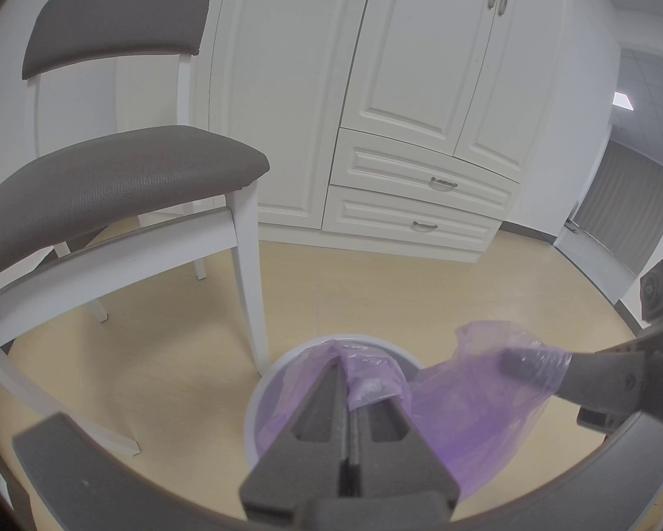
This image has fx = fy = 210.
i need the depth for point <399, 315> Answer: 24.5 inches.
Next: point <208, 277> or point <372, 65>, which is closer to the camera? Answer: Point <372, 65>.
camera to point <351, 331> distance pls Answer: 22.0 inches.
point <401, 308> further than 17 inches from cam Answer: Yes.
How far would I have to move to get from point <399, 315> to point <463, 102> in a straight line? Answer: 28.2 inches.
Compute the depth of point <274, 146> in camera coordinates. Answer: 22.7 inches.
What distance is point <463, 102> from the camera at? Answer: 18.7 inches.
